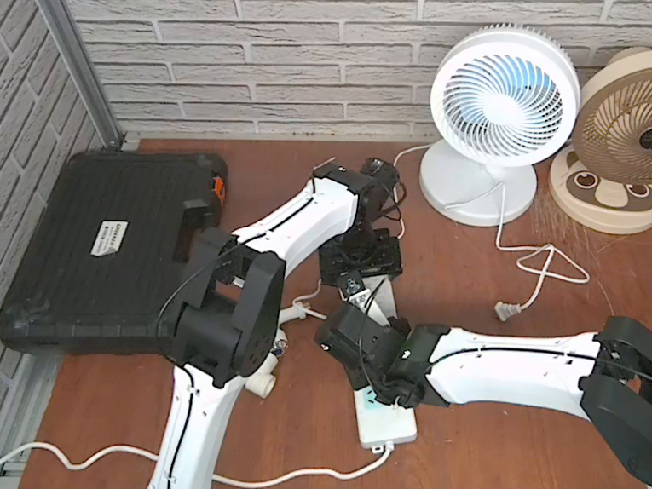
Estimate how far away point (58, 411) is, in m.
0.893
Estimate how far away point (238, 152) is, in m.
1.222
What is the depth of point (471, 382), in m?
0.602
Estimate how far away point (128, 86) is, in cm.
117.5
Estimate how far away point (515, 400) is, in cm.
58.3
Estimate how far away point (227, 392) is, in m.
0.609
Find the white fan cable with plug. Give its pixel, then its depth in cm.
(545, 262), 92.6 cm
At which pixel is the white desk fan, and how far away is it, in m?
(503, 100), 0.905 m
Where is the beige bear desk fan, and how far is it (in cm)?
(647, 119), 91.9 cm
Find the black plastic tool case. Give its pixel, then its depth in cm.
(118, 240), 98.2 cm
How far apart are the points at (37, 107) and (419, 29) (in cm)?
64.7
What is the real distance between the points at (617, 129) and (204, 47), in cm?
71.6
